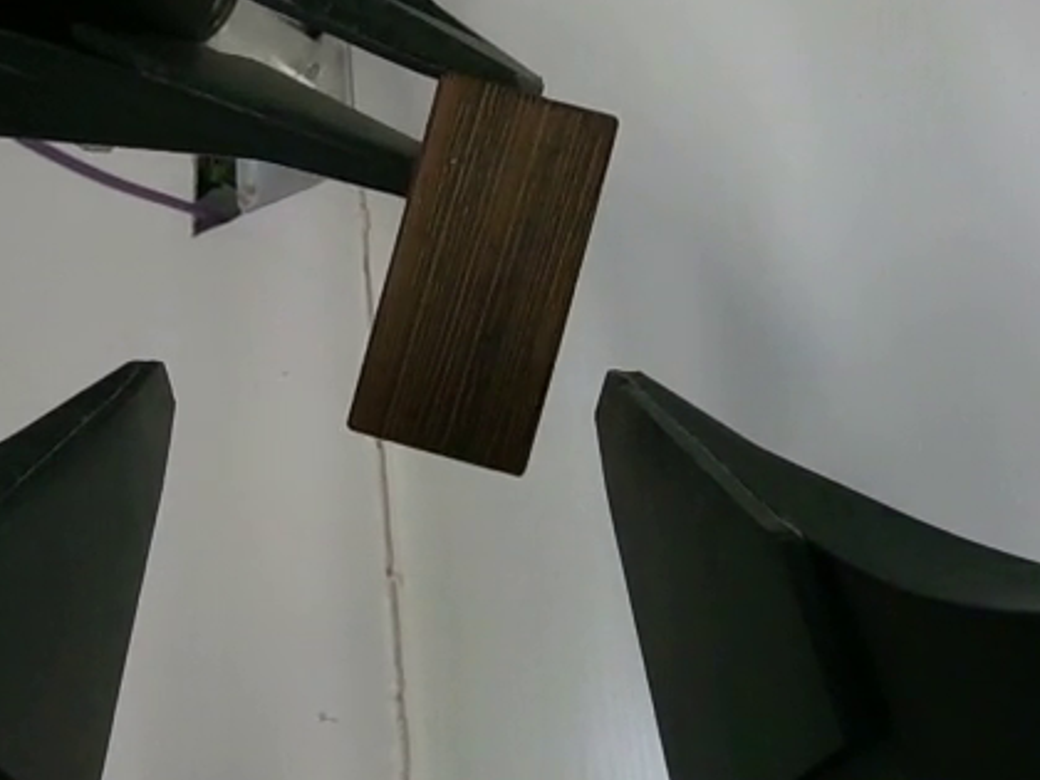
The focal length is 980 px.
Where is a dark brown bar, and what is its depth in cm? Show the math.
Position in the image: (506, 191)
Edge pixels: (435, 451), (531, 97)
Apparent size = √((531 - 435)² + (451 - 97)²) = 367 px
Actual size ≈ 5.9 cm
Depth = focal length · actual size / apparent size = 980 · 5.9 / 367 = 15.8 cm
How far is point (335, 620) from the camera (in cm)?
48.1
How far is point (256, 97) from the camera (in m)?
0.167
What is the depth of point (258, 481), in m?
0.535
